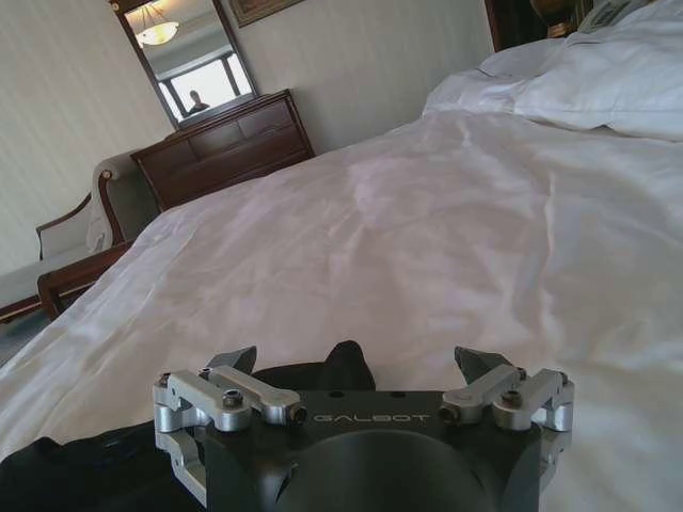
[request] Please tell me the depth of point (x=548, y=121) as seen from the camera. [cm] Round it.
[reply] 79 cm
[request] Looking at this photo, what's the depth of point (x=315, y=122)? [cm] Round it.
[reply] 329 cm
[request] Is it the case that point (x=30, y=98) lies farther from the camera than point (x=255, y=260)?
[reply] yes
